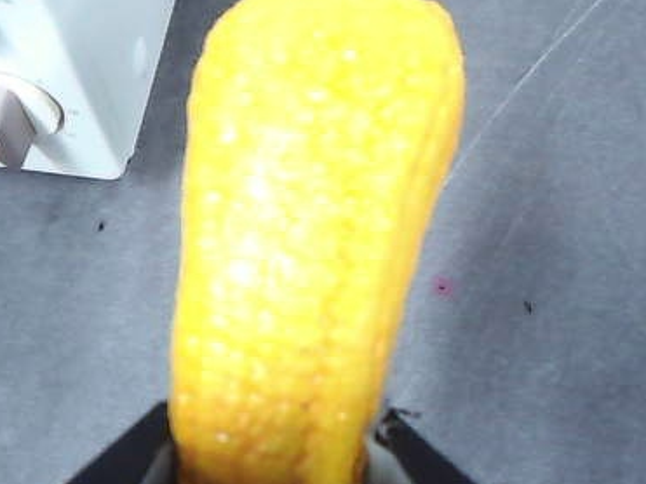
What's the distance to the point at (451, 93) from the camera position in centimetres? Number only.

10.6

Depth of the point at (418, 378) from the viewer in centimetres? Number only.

33.1

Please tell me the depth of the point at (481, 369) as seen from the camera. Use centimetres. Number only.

33.4

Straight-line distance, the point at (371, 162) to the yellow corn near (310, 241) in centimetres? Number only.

1.2

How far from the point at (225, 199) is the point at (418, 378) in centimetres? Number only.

24.5

